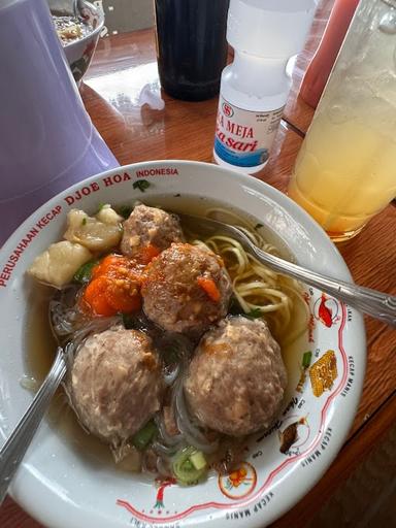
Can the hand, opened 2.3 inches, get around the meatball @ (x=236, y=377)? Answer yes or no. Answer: Yes.
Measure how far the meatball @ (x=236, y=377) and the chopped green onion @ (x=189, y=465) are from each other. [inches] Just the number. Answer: 1.7
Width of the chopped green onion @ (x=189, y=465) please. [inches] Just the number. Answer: 0.6
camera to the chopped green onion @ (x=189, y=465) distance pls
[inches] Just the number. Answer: 9.0
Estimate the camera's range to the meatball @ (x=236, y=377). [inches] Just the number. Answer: 8.7
